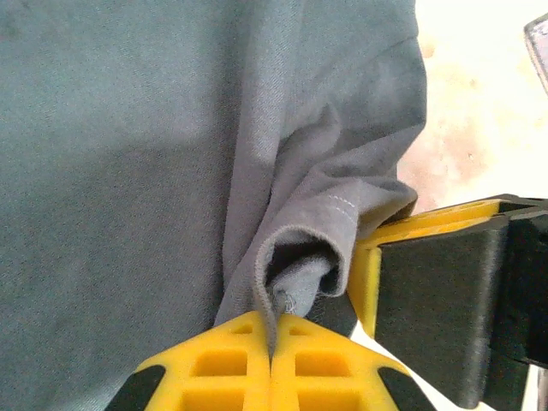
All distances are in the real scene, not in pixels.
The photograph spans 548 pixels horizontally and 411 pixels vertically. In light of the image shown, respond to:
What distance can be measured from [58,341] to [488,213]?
156 mm

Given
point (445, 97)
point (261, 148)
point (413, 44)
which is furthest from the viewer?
point (445, 97)

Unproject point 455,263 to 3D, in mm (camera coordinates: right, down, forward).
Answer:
(54, 16, 97)

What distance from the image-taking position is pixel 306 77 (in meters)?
0.152

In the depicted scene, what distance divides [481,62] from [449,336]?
9.45 inches

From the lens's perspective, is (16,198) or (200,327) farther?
(200,327)

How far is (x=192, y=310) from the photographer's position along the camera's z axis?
12.9 centimetres

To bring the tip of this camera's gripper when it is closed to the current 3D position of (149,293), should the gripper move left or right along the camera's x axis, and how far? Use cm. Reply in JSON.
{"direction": "left", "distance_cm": 4.4}

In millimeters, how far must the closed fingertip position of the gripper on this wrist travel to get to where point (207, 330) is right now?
46

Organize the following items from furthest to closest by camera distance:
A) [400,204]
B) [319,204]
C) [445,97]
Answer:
[445,97] → [400,204] → [319,204]

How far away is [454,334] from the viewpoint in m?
0.100

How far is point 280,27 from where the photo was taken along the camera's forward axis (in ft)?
0.391

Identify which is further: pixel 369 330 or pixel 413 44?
pixel 413 44

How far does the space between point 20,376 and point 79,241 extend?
0.044 m

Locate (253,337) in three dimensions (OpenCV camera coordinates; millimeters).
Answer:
(-3, 29, 76)

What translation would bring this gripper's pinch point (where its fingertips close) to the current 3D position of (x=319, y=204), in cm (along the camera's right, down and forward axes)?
(1.4, -3.5, 0.6)

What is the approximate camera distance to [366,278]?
4.78 inches

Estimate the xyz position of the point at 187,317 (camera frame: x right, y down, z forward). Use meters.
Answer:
(-0.031, 0.041, 0.128)

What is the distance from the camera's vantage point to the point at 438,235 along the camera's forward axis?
0.338 ft

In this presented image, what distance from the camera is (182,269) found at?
129 mm

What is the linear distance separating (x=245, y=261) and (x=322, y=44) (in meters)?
0.109

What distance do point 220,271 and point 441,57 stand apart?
0.212 metres

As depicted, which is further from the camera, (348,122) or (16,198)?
(348,122)

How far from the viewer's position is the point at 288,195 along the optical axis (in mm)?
122

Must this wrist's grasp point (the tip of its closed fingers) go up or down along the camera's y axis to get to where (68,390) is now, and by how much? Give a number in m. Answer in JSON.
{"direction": "down", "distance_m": 0.025}

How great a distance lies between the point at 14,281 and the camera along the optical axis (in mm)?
105

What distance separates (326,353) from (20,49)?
138mm
